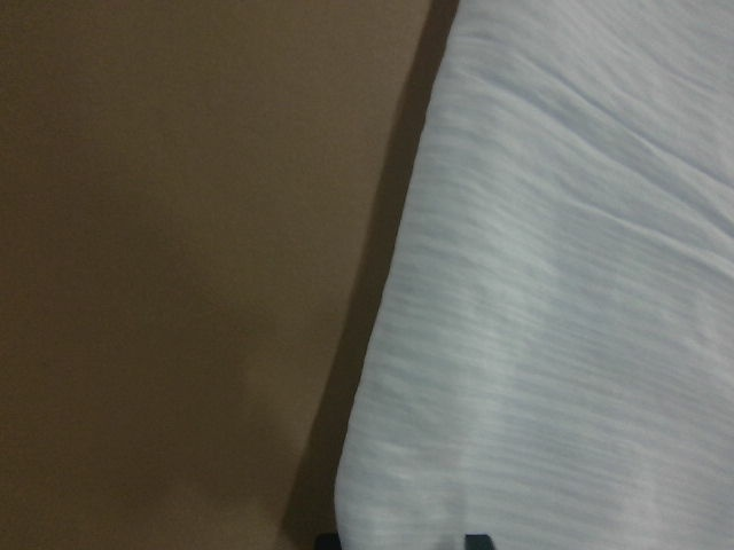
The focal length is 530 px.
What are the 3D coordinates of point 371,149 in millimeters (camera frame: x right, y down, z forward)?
(1, -37, 152)

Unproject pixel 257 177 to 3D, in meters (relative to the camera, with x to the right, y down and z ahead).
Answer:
(-0.030, -0.027, 0.144)

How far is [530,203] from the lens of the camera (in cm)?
16.4

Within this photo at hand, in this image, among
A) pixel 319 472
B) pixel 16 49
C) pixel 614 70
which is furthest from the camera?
pixel 614 70

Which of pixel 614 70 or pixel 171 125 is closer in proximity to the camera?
pixel 171 125

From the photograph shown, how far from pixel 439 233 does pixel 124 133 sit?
0.088 meters

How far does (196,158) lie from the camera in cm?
13.9

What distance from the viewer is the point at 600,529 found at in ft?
0.581

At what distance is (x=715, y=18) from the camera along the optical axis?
0.184m

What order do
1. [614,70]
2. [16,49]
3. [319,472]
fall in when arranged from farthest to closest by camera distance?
[614,70] > [319,472] > [16,49]

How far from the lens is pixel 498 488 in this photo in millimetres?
165

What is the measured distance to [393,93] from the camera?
154mm

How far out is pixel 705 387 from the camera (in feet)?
0.611

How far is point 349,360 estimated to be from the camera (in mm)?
153

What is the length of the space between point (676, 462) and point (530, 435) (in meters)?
0.060

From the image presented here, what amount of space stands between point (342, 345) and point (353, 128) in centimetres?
6.2

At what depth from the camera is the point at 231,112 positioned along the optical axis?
141 millimetres

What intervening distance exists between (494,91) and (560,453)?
11.5 centimetres

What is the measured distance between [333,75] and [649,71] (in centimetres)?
10.8

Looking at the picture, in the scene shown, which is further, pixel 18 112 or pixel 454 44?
pixel 454 44

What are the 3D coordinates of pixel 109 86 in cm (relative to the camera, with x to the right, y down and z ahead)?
(-6.4, -4.8, 13.3)

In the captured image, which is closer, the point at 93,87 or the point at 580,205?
the point at 93,87

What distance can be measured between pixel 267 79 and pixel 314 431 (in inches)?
3.85
